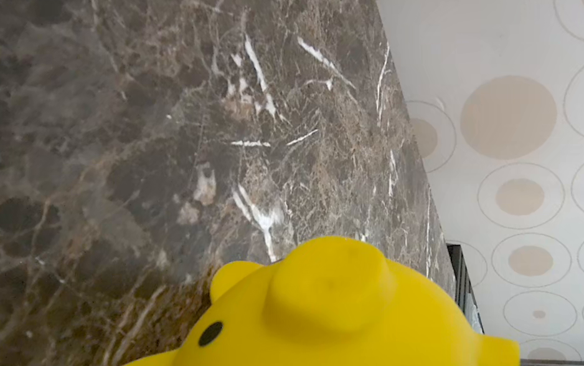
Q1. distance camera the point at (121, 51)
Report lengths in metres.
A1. 0.148m

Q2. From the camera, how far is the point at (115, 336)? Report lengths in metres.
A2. 0.130m

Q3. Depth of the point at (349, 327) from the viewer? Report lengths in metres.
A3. 0.095m

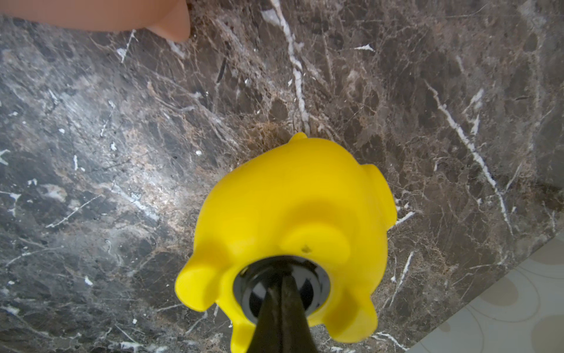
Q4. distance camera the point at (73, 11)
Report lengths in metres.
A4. 0.069m

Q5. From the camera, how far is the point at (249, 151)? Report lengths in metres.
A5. 0.164m

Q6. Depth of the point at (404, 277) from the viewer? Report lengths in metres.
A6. 0.260m

